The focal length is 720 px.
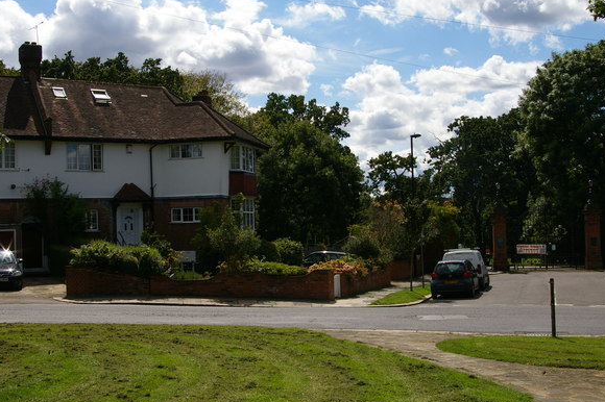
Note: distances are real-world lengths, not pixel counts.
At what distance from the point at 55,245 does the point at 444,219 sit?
2481 cm

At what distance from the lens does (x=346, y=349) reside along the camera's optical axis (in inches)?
484

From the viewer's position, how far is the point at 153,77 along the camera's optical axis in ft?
189

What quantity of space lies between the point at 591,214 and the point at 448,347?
37.3 metres

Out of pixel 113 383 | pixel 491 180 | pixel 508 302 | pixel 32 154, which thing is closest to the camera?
pixel 113 383

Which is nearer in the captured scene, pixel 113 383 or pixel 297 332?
pixel 113 383

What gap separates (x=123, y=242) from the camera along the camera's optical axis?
116ft

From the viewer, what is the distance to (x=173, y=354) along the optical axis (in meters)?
11.0

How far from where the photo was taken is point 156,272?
2673 cm

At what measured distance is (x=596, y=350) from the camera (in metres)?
12.7

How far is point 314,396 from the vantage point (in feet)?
27.7

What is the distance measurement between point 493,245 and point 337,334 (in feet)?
118

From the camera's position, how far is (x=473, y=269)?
29.2 metres

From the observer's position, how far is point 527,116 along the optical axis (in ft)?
171

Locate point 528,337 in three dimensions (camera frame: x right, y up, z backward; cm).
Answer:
(454, -276, -1449)

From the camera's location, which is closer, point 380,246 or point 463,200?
point 380,246

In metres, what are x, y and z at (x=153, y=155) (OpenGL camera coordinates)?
(-7.56, 2.31, -36.29)

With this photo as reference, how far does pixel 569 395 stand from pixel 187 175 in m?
28.2

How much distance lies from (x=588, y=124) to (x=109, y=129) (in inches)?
1214

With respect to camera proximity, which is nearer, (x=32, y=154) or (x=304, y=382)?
(x=304, y=382)

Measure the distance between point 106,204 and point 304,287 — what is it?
13.3 meters

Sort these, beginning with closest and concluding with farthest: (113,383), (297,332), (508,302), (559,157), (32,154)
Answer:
1. (113,383)
2. (297,332)
3. (508,302)
4. (32,154)
5. (559,157)

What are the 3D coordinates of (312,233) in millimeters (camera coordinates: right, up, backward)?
(680, -2258, -49281)
